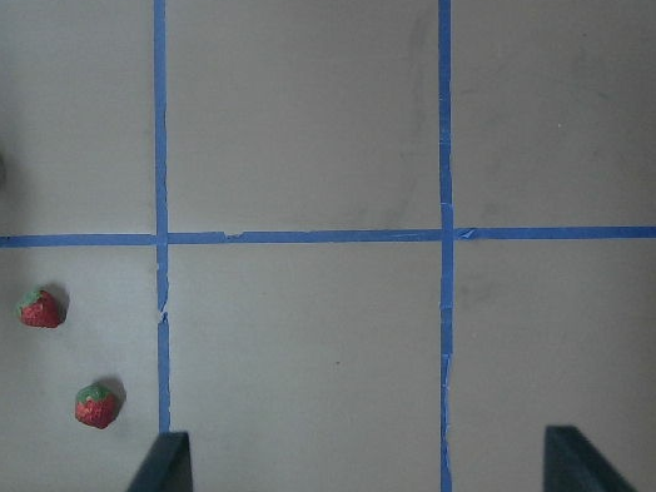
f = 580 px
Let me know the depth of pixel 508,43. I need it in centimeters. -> about 49 cm
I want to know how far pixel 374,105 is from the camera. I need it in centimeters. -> about 49 cm
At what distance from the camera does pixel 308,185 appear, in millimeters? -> about 496 mm
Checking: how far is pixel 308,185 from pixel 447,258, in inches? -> about 5 in
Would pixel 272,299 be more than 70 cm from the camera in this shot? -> no
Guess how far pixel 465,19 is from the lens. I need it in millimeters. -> about 487 mm
